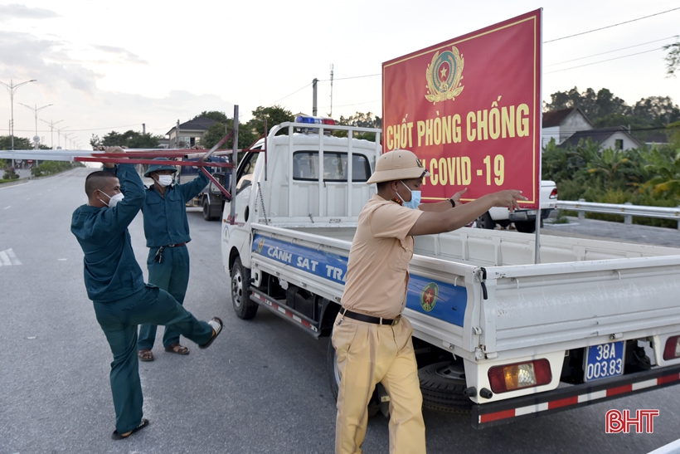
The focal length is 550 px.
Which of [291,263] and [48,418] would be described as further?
[291,263]

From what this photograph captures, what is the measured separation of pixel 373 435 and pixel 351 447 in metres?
0.96

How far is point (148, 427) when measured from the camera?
12.8 feet

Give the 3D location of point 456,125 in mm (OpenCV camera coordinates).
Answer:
(940, -816, 4438)

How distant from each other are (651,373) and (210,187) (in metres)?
17.1

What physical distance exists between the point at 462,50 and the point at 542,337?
239cm

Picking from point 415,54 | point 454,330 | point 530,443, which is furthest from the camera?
point 415,54

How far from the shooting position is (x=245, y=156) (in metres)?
7.04

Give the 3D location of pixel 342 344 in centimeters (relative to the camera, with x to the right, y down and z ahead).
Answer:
(1, 62, 291)

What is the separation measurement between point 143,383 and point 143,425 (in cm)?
90

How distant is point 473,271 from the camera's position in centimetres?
272

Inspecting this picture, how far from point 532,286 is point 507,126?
155cm

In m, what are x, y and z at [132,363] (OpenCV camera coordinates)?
(-1.46, 0.96, 3.87)

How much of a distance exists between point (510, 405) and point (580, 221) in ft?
51.3

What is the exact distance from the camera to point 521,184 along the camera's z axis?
12.9 feet

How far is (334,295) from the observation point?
408cm

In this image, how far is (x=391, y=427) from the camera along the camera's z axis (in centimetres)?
278

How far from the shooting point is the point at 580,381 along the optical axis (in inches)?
125

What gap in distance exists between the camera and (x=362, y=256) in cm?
293

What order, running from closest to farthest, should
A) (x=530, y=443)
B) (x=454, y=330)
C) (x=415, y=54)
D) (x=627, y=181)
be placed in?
(x=454, y=330) → (x=530, y=443) → (x=415, y=54) → (x=627, y=181)

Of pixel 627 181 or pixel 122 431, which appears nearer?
pixel 122 431

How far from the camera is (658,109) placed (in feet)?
223
